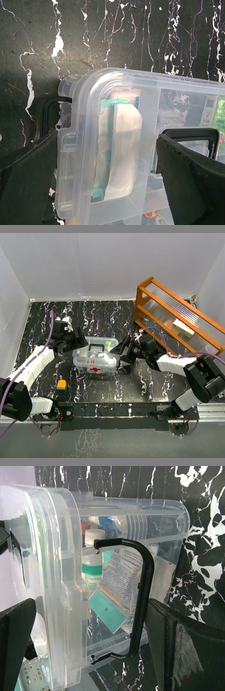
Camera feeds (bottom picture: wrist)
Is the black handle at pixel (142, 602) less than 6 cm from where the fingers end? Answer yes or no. Yes.
